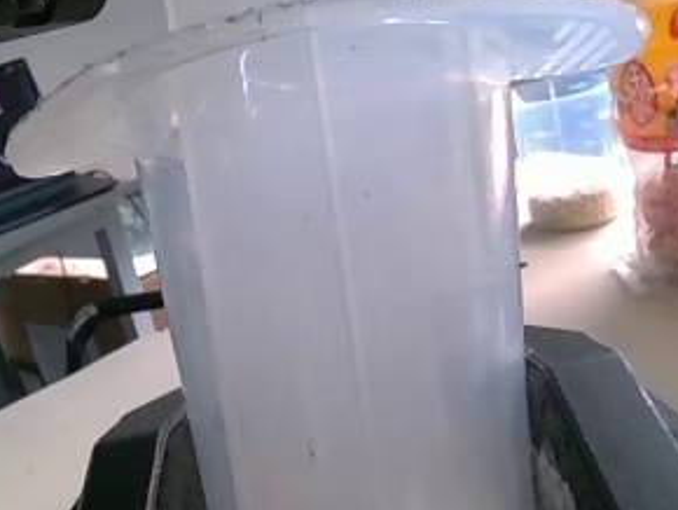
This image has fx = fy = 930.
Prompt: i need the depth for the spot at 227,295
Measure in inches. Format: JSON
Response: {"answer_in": 3.0}

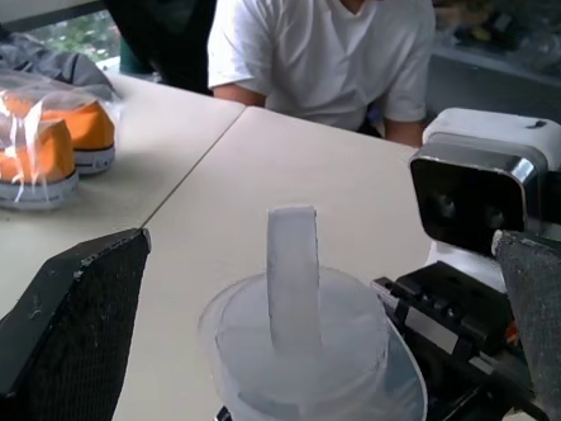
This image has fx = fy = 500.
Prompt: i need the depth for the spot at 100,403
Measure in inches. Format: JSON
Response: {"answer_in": 3.0}

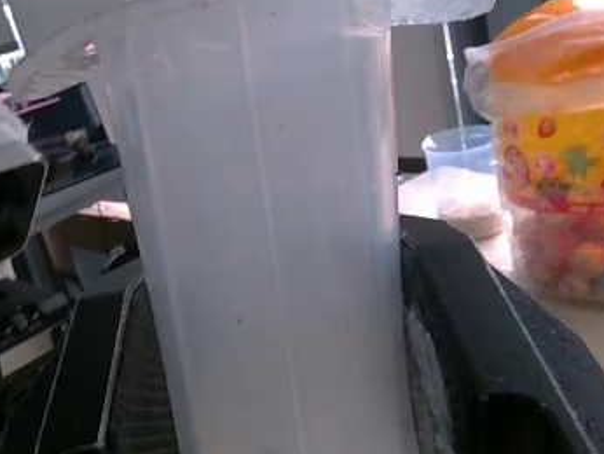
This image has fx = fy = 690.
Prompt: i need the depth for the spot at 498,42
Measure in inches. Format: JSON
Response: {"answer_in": 18.6}

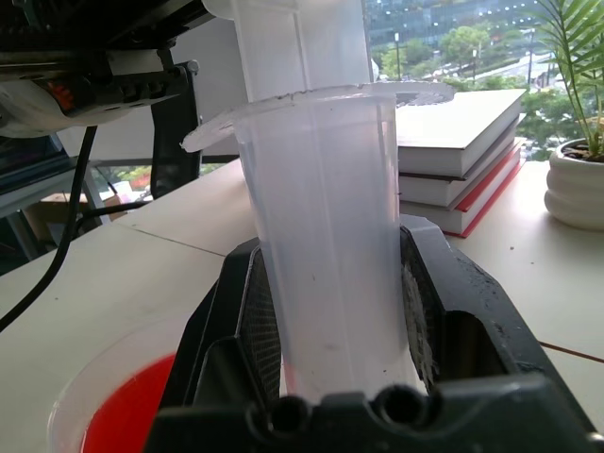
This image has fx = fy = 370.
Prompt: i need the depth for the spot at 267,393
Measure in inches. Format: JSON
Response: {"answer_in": 2.7}

